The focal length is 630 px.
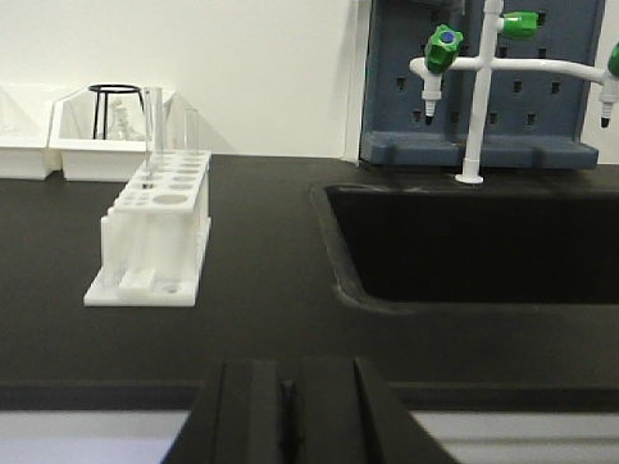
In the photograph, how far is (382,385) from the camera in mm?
112

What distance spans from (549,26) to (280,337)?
850 millimetres

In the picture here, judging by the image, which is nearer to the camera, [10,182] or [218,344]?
[218,344]

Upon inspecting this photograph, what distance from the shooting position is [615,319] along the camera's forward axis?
23.65 inches

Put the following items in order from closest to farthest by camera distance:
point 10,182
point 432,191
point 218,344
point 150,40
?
point 218,344 → point 10,182 → point 432,191 → point 150,40

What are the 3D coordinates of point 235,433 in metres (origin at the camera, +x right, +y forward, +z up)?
(-0.011, 0.097, -0.031)

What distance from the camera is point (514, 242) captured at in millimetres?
1024

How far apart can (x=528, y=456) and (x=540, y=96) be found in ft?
2.591

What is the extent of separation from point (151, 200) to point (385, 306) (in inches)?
9.23

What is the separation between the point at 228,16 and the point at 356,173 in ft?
1.151

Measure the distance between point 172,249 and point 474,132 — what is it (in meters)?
0.616

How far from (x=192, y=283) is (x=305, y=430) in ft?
1.649

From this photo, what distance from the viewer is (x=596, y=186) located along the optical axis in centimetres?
105.3

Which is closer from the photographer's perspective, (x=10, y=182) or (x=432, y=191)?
(x=10, y=182)

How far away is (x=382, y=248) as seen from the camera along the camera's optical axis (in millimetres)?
1011

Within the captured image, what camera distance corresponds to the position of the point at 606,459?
0.535 m

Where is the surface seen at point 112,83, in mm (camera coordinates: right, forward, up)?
(-350, 1117, 263)

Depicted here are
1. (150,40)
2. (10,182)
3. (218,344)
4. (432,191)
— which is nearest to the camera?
(218,344)

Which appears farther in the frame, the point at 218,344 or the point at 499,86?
the point at 499,86

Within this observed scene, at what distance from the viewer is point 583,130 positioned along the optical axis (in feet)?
3.984

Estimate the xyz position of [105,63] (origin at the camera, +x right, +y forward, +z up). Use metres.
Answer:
(-0.355, 1.100, 0.294)

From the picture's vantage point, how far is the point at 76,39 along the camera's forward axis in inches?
42.65

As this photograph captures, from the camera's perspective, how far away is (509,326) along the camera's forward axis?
575 mm
